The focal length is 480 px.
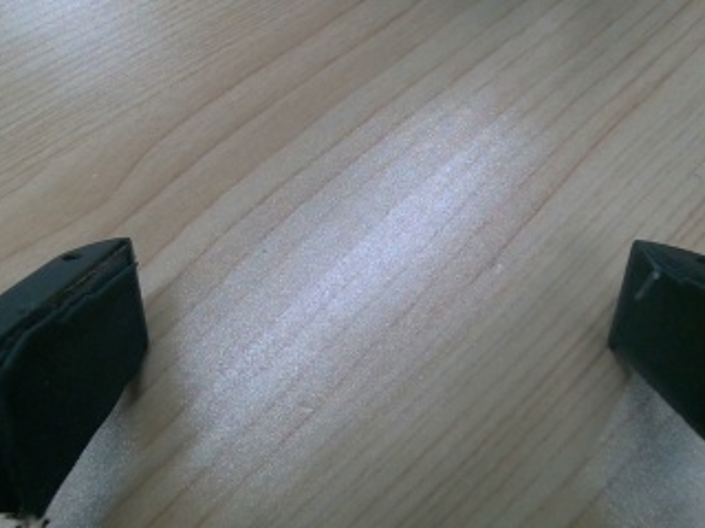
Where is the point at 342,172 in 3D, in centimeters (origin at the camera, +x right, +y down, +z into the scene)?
(-0.2, -2.1, 11.1)

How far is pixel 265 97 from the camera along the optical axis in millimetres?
119

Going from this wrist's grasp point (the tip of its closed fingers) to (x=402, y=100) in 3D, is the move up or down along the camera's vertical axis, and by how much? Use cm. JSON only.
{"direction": "up", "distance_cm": 4.8}

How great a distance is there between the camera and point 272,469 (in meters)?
0.09

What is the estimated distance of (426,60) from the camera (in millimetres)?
126

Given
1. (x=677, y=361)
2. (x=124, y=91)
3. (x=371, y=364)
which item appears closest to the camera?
(x=677, y=361)

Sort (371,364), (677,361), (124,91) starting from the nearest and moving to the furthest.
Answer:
(677,361) → (371,364) → (124,91)

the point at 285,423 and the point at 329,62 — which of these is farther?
the point at 329,62

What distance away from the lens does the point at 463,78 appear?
0.406 ft

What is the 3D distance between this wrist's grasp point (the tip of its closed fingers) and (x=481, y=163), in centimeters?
3.7

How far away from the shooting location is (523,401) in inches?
3.65

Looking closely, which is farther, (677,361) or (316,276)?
(316,276)

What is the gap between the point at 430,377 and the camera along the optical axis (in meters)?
0.09

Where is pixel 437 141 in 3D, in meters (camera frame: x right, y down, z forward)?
(0.021, -0.030, 0.116)

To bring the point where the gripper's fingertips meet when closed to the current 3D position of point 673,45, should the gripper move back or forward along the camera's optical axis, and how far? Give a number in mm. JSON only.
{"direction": "forward", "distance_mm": 18}

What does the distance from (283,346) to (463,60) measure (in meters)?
0.09

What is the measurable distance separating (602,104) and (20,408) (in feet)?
0.44

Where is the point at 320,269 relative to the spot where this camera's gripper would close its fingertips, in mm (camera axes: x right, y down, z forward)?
(-16, -5, -11)

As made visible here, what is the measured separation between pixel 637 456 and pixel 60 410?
9.7 cm

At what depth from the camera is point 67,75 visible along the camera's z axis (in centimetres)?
12.0

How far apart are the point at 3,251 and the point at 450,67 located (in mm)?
115

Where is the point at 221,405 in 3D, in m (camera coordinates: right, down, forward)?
(-0.025, 0.027, 0.090)

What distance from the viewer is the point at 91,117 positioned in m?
0.12

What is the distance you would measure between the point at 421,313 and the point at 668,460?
0.174 ft

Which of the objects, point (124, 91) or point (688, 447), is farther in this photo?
point (124, 91)

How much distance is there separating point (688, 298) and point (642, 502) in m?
0.04

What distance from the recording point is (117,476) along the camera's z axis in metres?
0.09
